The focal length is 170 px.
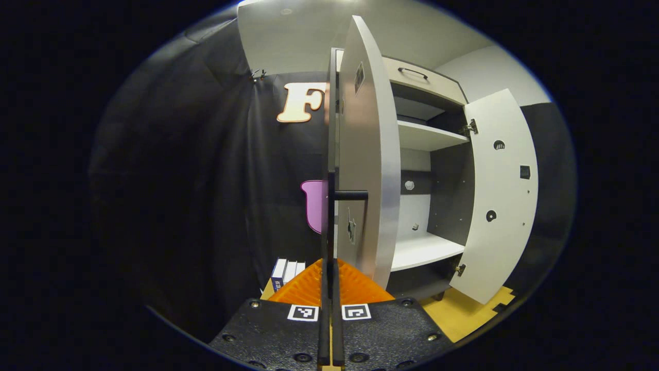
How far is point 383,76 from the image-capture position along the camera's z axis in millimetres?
106

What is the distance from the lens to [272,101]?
69.7 centimetres

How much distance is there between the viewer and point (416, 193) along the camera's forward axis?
64.3 cm

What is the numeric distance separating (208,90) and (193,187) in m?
0.33

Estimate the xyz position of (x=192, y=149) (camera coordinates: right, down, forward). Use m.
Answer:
(-0.370, -0.121, 0.322)

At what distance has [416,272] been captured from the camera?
570mm

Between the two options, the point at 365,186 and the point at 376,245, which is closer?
the point at 376,245

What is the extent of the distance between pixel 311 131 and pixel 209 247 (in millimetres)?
678

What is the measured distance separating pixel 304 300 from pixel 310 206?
650 millimetres

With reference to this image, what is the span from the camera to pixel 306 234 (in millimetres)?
745

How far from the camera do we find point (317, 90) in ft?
2.31

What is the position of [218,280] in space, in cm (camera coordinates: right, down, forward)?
(-39.6, 37.1, 40.3)

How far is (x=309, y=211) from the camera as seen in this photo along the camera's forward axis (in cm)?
72.2

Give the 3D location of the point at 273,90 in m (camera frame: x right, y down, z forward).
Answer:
(-0.294, -0.591, 0.696)

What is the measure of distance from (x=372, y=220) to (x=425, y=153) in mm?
677

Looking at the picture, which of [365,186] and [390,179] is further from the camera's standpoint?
[365,186]

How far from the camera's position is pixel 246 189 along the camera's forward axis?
70.3 centimetres

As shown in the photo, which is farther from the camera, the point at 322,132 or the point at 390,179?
the point at 322,132

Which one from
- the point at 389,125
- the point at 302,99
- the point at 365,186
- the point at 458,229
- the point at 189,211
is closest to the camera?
the point at 389,125

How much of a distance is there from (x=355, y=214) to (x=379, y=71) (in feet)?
0.55

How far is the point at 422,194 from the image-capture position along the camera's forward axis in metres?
0.65

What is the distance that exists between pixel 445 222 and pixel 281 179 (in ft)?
2.41

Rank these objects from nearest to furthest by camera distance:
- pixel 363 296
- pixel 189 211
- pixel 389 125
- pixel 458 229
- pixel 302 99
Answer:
pixel 363 296, pixel 389 125, pixel 189 211, pixel 458 229, pixel 302 99
